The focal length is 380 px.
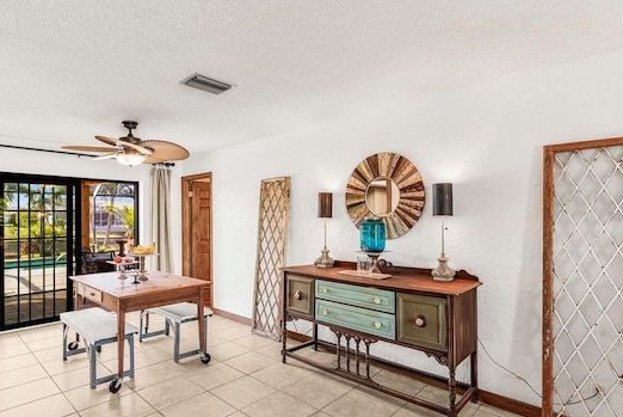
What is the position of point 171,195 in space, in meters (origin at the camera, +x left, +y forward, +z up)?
(2.14, 5.64, 0.20)

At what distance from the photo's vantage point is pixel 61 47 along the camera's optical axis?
6.86 ft

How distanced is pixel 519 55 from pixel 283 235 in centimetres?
268

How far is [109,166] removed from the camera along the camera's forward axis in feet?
16.6

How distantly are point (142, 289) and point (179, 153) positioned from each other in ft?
4.02

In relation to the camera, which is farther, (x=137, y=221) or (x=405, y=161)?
(x=137, y=221)

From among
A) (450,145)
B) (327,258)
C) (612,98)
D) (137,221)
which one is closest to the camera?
(612,98)

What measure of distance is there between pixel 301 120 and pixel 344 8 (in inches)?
74.7

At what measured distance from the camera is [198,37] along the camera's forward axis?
80.3 inches

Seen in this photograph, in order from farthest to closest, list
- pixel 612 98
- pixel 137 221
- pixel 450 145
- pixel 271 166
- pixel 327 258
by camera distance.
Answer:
pixel 137 221, pixel 271 166, pixel 327 258, pixel 450 145, pixel 612 98

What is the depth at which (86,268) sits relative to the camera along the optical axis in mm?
4929

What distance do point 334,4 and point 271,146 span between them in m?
2.67

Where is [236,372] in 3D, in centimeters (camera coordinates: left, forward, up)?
(66, 321, -143)

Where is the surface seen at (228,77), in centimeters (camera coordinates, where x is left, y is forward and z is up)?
(57, 260, 90)

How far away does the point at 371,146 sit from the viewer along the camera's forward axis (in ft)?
11.4

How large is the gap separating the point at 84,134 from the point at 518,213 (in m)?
4.29

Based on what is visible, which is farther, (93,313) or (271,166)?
(271,166)

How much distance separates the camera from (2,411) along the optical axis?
245cm

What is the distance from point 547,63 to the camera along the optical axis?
8.25 ft

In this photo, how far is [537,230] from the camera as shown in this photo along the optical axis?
2584 millimetres

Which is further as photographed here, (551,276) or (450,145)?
(450,145)

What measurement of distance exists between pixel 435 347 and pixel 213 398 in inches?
64.8

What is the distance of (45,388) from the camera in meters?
2.79
